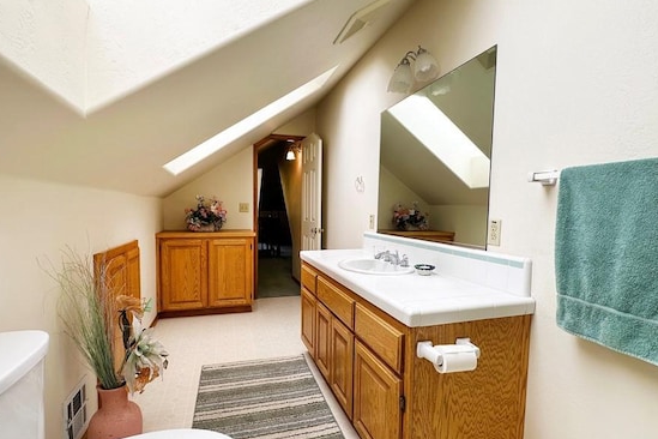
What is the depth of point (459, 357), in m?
1.062
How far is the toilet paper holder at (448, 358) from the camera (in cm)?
109.0
